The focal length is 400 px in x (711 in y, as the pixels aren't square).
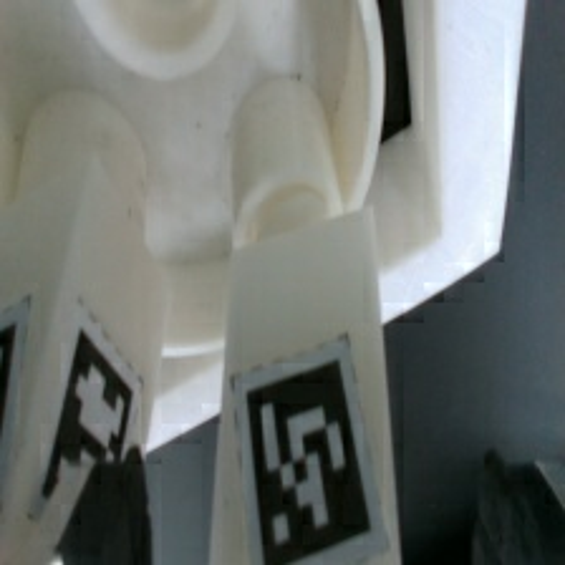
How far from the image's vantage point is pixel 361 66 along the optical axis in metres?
0.110

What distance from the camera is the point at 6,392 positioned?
75 millimetres

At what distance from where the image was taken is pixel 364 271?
9.2cm

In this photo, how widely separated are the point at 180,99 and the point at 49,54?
3.2cm

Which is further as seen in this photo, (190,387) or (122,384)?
(190,387)

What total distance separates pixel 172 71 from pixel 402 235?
76 mm

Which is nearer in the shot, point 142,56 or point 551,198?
point 142,56

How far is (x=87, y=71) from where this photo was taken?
105 millimetres

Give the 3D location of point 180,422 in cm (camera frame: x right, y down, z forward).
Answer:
(-4.2, 3.2, 15.6)

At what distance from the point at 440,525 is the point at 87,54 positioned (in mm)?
400

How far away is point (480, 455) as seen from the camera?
320 millimetres

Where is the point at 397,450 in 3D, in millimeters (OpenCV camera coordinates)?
(80, 70, 287)

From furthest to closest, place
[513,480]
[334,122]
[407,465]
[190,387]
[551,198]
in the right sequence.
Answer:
[407,465]
[551,198]
[190,387]
[334,122]
[513,480]

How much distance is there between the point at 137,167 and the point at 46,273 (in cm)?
3.8

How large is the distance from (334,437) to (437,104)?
0.055 m

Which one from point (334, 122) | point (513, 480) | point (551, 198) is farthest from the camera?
point (551, 198)

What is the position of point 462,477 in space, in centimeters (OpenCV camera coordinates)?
(15.0, 9.6, 34.1)

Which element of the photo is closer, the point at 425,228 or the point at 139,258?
the point at 139,258

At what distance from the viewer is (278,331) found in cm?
8.7

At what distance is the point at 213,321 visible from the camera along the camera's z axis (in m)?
0.137

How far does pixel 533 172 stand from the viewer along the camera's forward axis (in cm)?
16.7

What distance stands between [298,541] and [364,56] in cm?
7.1

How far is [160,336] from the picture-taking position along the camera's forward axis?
0.113 metres
